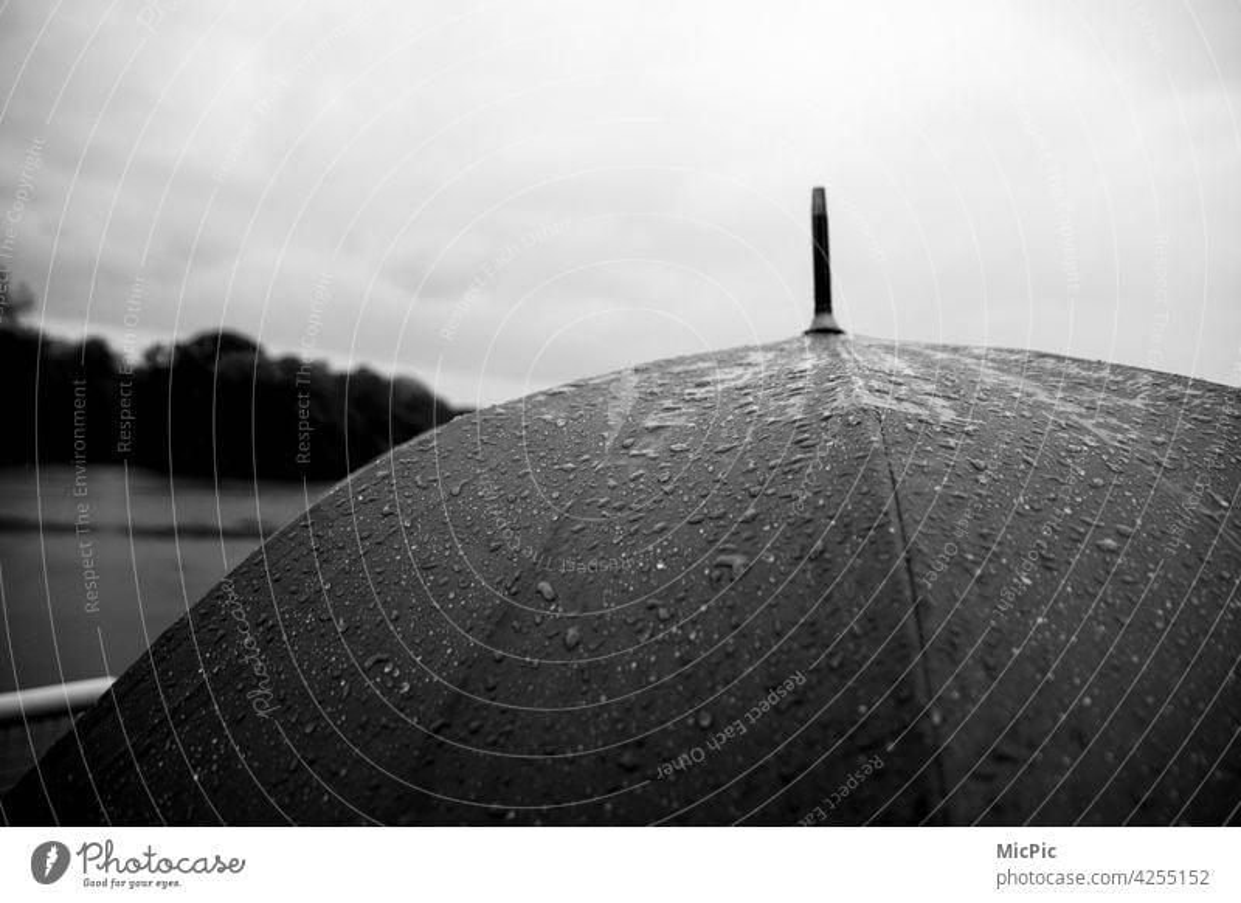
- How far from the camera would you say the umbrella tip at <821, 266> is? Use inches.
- Close to 15.6 inches.
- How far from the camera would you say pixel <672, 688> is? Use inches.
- Close to 9.2 inches.
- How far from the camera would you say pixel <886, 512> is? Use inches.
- Close to 9.6 inches.
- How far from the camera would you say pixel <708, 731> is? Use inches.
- Close to 8.9 inches.
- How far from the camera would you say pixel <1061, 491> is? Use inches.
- Close to 10.3 inches.
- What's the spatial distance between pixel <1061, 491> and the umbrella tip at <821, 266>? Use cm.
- Approximately 16.7 centimeters.
